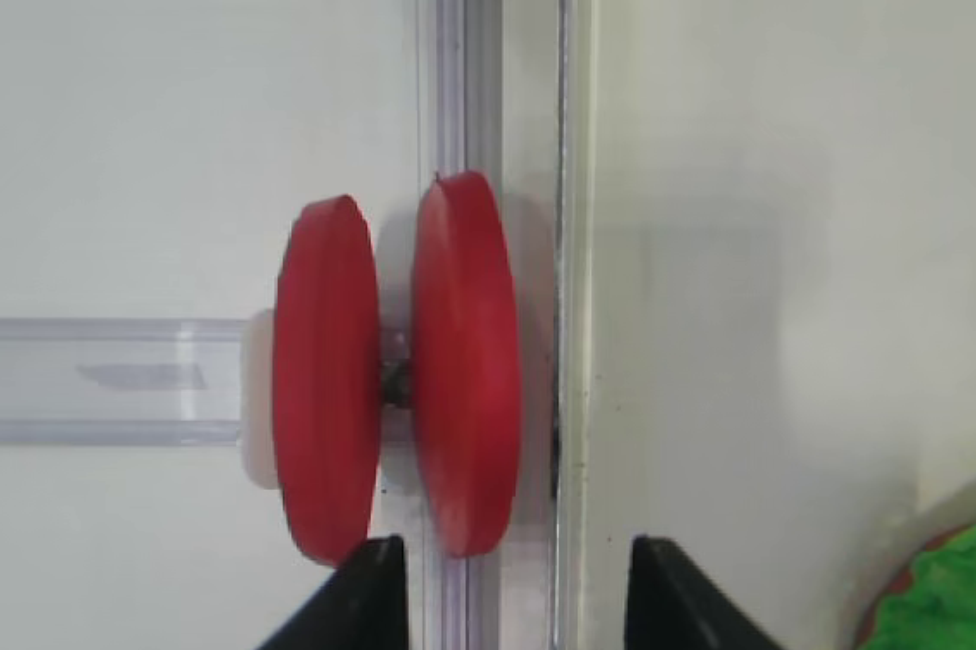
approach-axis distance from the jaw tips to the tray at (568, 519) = 0.10 m.
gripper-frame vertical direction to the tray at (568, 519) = Down.
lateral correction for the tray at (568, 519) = Right.
